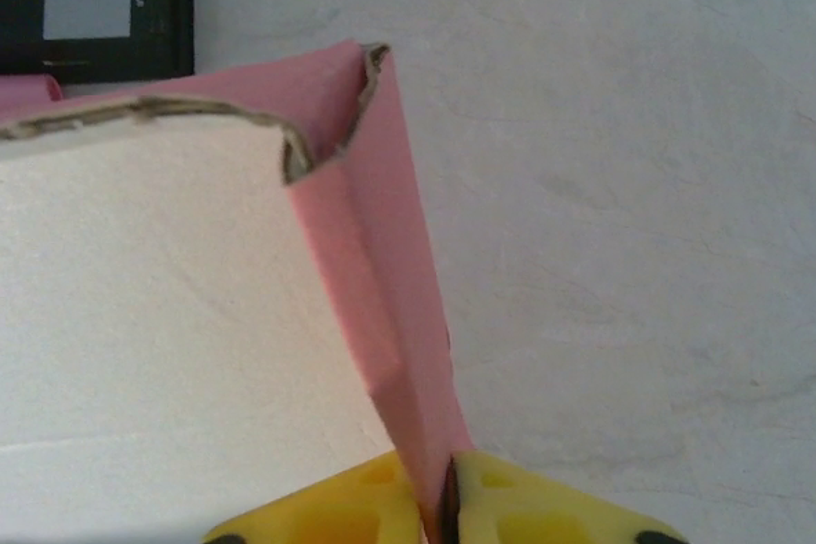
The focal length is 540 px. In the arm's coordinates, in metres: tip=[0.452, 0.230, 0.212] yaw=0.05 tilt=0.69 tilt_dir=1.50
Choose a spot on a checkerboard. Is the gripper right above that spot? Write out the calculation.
Checkerboard: at (94, 10)
Spot straight below the gripper: (400, 427)
Offset right in the picture ~ -0.156 m
Offset up in the picture ~ 0.205 m
Picture right, in the arm's axes = (cos(yaw), sin(yaw)) = (cos(0.05), sin(0.05)) = (0.999, 0.050)
Picture up, in the arm's axes = (-sin(yaw), cos(yaw)) = (-0.050, 0.999)
Move = offset right * picture right + offset up * picture up = -0.156 * (0.999, 0.050) + 0.205 * (-0.050, 0.999) = (-0.166, 0.197) m
New position = tip + move = (0.452, 0.230) + (-0.166, 0.197) = (0.286, 0.427) m
Length of the move = sqrt((-0.166)**2 + 0.197**2) = 0.258 m
Lined up (within 0.02 m)? 0.258 >= 0.02, so no
